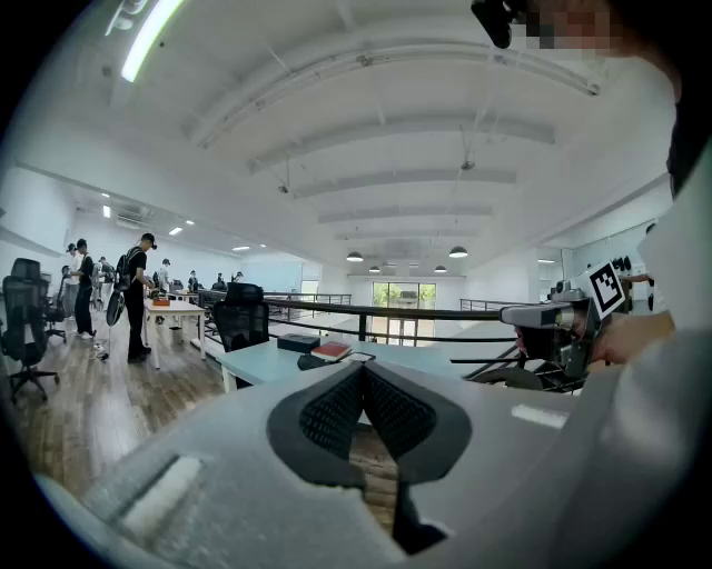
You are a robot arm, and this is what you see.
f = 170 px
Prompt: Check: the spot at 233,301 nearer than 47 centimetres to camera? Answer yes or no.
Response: No

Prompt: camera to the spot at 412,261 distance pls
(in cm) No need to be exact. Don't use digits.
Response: Six hundred twelve centimetres

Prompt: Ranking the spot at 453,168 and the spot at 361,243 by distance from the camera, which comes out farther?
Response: The spot at 361,243

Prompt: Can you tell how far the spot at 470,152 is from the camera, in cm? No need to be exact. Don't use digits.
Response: Two hundred thirty-five centimetres

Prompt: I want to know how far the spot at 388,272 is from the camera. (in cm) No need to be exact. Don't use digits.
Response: Six hundred twenty-nine centimetres

